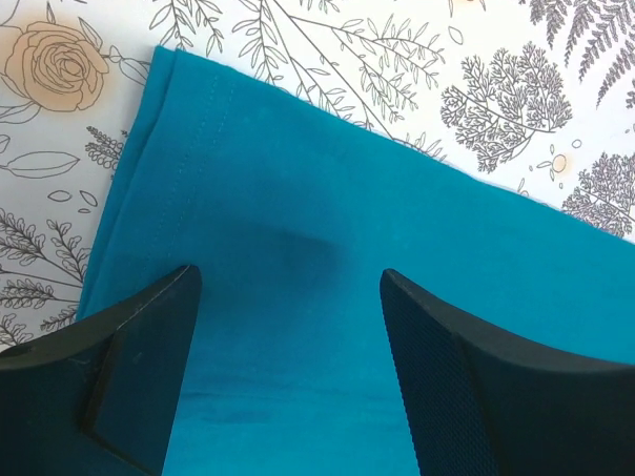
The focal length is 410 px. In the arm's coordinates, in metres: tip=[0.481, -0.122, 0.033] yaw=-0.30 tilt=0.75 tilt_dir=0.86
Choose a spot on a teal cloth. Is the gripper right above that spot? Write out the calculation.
Teal cloth: at (243, 184)
Going straight down, the gripper lands at: (273, 265)
Error right in the picture: about -0.012 m
Error up in the picture: about 0.032 m
Picture right, in the arm's axes = (cos(yaw), sin(yaw)) = (cos(-0.30), sin(-0.30)) = (0.955, -0.296)
Picture up, in the arm's axes = (-sin(yaw), cos(yaw)) = (0.296, 0.955)
Move = error right * picture right + error up * picture up = -0.012 * (0.955, -0.296) + 0.032 * (0.296, 0.955) = (-0.002, 0.034) m
Target = tip + move = (0.481, -0.122) + (-0.002, 0.034) = (0.479, -0.088) m
Length of the move = sqrt((-0.002)^2 + 0.034^2) = 0.034 m
Lined up (within 0.02 m)? 0.034 >= 0.02, so no
